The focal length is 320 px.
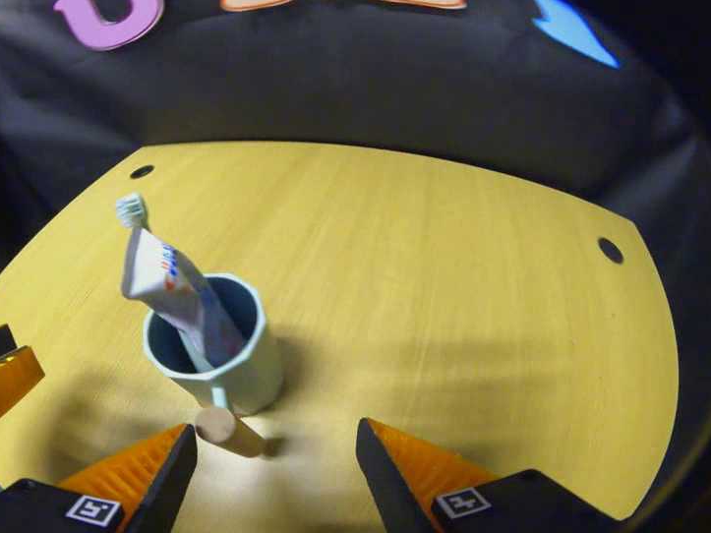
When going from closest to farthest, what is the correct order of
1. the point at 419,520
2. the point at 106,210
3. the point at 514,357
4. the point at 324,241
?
the point at 419,520, the point at 514,357, the point at 324,241, the point at 106,210

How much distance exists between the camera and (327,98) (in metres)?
0.424

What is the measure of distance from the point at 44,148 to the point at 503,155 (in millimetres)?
1073

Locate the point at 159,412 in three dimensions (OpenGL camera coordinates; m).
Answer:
(-0.151, -0.133, -0.191)

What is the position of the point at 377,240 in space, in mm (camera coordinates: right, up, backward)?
(24, 32, -338)

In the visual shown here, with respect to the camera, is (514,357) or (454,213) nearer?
(514,357)

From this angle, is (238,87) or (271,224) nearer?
(271,224)

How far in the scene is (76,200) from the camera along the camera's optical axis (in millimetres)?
425

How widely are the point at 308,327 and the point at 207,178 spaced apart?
333 mm

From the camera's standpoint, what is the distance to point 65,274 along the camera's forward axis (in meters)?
0.290

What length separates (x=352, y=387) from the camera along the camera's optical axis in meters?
0.225

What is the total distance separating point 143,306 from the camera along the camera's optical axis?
0.869 ft

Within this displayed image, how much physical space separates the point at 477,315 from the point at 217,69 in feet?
1.731

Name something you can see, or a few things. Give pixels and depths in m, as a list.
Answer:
- cup (224,374): 0.142 m

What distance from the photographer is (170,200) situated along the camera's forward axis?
0.398 m

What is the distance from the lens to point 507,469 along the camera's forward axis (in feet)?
0.585

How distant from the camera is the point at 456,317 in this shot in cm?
27.4

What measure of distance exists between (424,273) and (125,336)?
30.4cm
